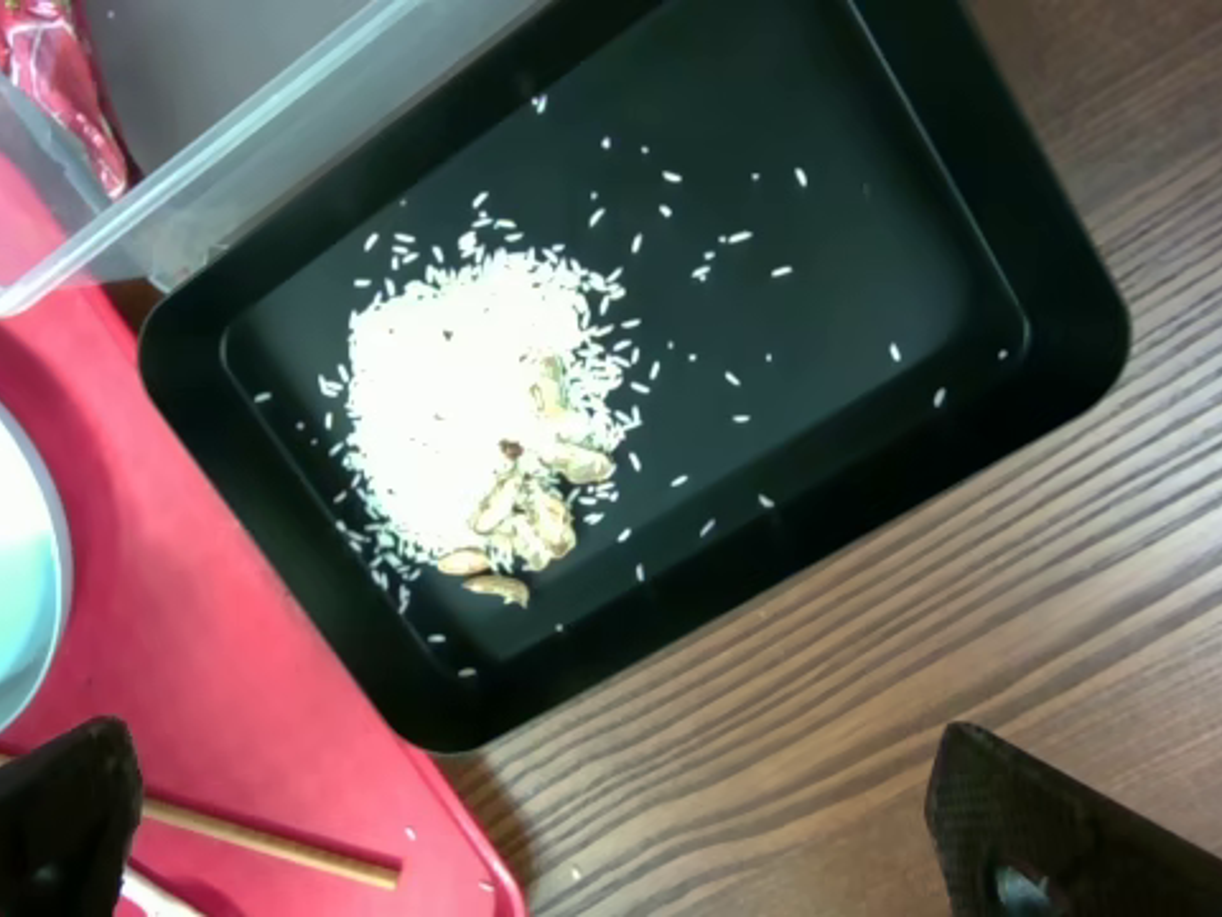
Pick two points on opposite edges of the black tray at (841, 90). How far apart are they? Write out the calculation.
Real size ≈ 27.3 cm
Opposite edges: (248, 526), (1008, 101)
Size in pixels = sqrt((1008 - 248)^2 + (526 - 101)^2) = 871 px
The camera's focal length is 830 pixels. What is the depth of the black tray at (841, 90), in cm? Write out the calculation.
Distance = focal length * real size / size in pixels = 830 * 27.3 / 871 = 26.0 cm
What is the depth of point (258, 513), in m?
0.293
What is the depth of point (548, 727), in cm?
33.0
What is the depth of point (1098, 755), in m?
0.310
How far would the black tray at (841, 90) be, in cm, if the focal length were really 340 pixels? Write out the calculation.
Distance = focal length * real size / size in pixels = 340 * 27.3 / 871 = 10.7 cm
